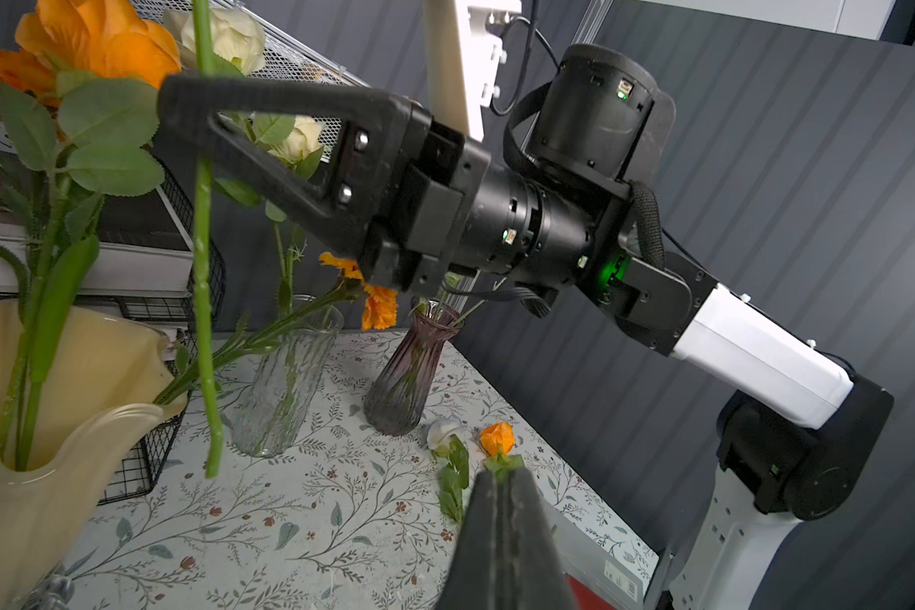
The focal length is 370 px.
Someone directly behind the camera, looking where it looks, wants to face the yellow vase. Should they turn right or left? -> Left
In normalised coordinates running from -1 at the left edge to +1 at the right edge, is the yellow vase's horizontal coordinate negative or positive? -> Negative
